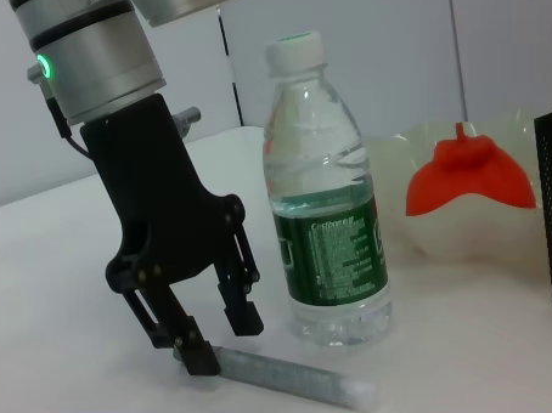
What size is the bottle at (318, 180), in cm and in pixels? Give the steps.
Actual span ≈ 18.1 cm
Opposite edges: (290, 36), (351, 343)
Span in pixels = √((351 − 290)² + (343 − 36)²) = 313 px
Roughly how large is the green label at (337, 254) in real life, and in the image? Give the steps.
Actual span ≈ 5.7 cm
Opposite edges: (284, 264), (382, 247)
Span in pixels = √((382 − 284)² + (264 − 247)²) = 99 px
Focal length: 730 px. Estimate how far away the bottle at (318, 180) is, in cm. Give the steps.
Distance = focal length × actual span ÷ span in pixels = 730 × 18.1 ÷ 313 = 42.2 cm
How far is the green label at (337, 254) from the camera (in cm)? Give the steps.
Distance = focal length × actual span ÷ span in pixels = 730 × 5.7 ÷ 99 = 42.0 cm
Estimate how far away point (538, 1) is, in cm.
62.1
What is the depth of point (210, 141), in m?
1.019
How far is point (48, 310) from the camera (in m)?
0.570
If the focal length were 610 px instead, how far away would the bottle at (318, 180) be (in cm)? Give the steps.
Distance = focal length × actual span ÷ span in pixels = 610 × 18.1 ÷ 313 = 35.3 cm
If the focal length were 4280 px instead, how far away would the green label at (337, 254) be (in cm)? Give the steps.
Distance = focal length × actual span ÷ span in pixels = 4280 × 5.7 ÷ 99 = 246.4 cm
